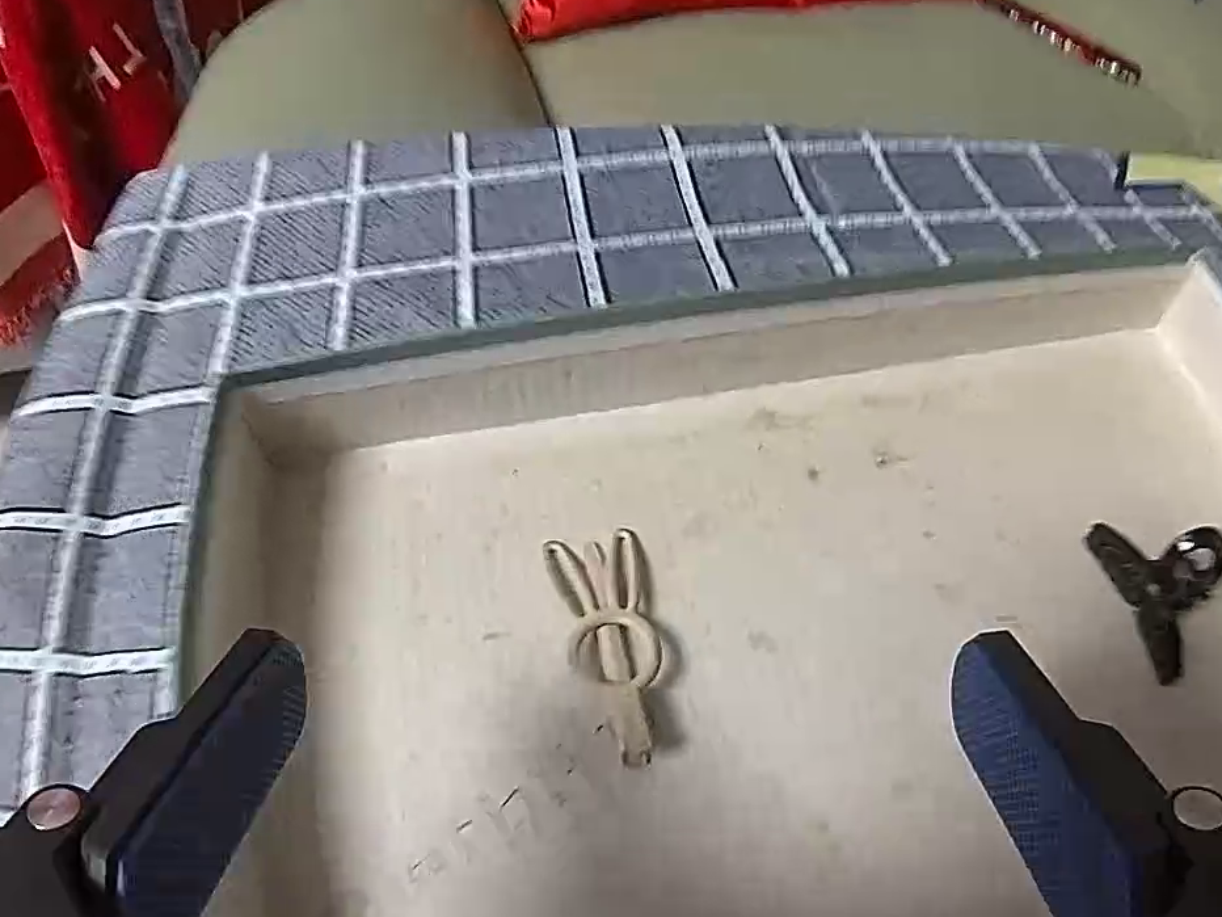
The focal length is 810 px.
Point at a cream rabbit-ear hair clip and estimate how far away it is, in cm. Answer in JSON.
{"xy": [614, 644], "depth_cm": 16.6}
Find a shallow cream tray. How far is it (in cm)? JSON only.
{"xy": [749, 348], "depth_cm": 20.2}
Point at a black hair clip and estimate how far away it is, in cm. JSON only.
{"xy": [1157, 580], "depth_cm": 16.0}
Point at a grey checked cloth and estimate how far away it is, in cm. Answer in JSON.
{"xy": [488, 217], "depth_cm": 26.9}
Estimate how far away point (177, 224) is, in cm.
26.5
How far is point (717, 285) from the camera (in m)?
0.247
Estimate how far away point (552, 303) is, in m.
0.241
